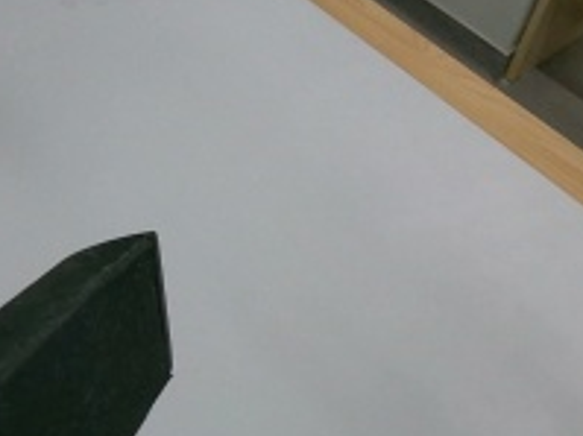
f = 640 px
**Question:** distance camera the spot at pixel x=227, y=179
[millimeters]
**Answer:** approximately 423 mm

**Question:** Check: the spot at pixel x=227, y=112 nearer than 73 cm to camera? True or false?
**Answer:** true

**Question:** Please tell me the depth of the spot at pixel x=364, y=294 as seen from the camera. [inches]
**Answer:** approximately 15 in

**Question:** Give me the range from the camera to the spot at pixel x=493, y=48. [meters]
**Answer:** approximately 1.59 m

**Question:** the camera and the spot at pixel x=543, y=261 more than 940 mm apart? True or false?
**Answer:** false

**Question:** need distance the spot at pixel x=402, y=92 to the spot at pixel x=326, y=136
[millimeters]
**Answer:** approximately 91 mm

